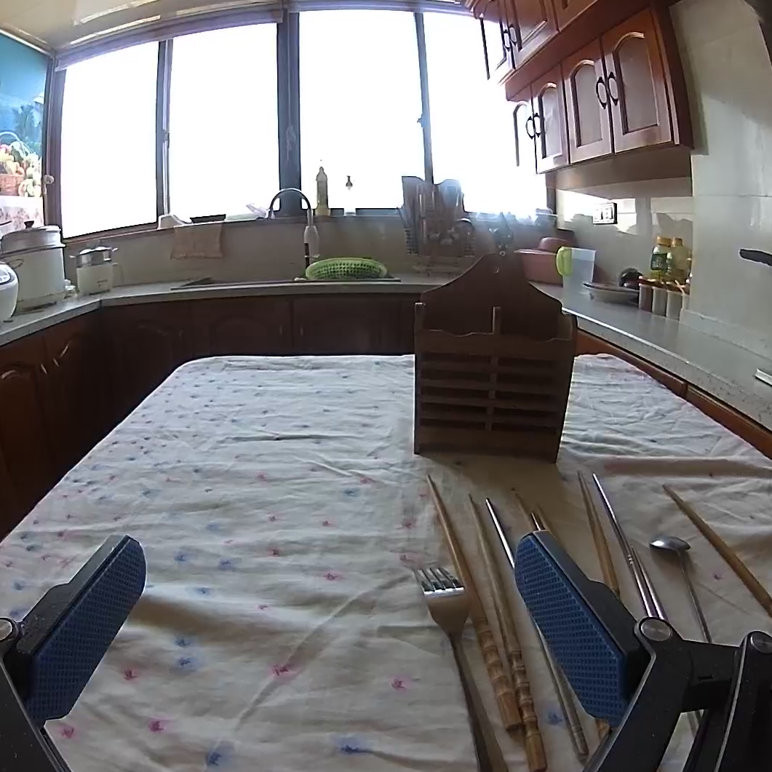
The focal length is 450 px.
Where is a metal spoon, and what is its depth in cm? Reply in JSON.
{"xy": [666, 544], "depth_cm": 24.3}
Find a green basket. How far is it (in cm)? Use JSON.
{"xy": [334, 268], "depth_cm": 149.6}
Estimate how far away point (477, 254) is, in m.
1.696
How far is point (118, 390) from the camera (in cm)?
155.3
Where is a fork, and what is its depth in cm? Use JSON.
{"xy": [447, 600], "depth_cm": 21.6}
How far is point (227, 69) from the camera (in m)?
1.755
